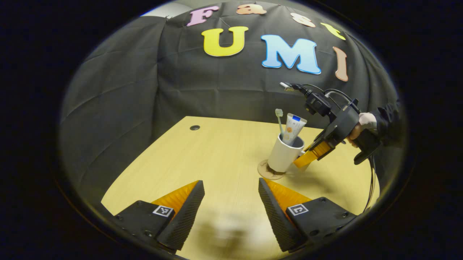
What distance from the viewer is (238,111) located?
0.785m

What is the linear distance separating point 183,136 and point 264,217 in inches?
20.94

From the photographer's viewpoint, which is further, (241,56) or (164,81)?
(164,81)

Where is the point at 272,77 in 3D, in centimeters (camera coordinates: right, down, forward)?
(27.0, -41.1, 64.6)

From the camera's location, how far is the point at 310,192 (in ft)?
0.851

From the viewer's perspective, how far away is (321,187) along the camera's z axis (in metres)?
0.267

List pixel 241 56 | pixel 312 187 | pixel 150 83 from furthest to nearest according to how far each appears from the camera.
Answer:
pixel 150 83 > pixel 241 56 > pixel 312 187

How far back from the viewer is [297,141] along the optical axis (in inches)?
12.76

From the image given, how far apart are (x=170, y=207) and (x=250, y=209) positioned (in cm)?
25.3

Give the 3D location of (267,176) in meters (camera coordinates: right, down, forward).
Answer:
(0.120, 0.160, 0.340)

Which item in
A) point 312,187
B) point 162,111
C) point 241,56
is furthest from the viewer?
point 162,111

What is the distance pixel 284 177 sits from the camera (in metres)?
0.337

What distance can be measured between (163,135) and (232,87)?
55.1 cm

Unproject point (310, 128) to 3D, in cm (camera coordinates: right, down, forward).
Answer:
(55.4, -3.9, 67.3)

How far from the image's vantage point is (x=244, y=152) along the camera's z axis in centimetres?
45.4

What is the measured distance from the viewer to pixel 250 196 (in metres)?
0.278

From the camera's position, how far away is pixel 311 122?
707mm

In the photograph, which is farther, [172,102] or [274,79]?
[172,102]

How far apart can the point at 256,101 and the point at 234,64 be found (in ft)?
1.059

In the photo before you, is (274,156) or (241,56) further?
(241,56)

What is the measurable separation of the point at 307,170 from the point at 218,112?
0.683 metres

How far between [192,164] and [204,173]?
64 millimetres

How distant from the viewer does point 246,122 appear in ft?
2.353
